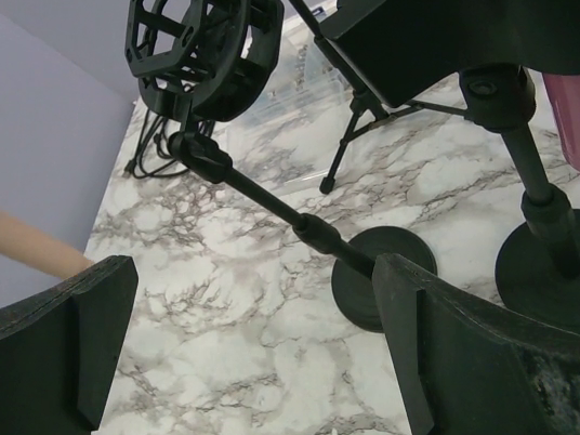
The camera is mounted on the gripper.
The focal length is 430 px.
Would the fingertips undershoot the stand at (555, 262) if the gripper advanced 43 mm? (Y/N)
Y
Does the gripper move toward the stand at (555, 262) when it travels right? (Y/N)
Y
